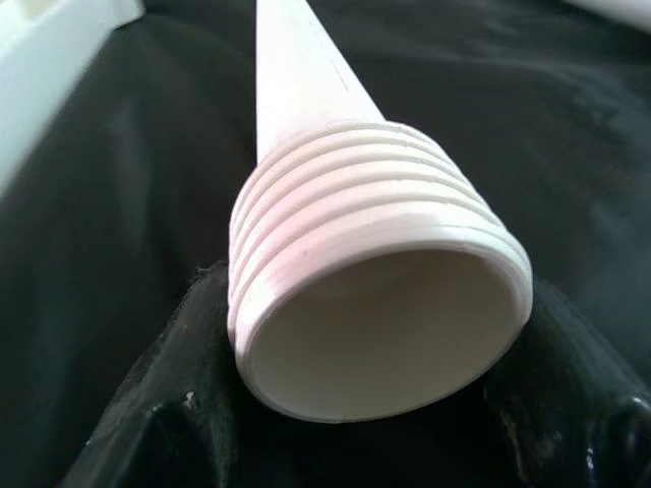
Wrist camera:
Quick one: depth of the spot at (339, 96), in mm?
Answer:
101 mm
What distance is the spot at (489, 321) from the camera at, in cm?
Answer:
6.9 cm
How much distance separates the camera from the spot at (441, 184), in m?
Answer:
0.063 m
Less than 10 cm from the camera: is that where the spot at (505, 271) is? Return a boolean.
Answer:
true
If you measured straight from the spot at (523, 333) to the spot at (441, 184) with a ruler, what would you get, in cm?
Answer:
2.8 cm
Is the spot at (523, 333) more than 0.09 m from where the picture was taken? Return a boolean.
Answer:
false
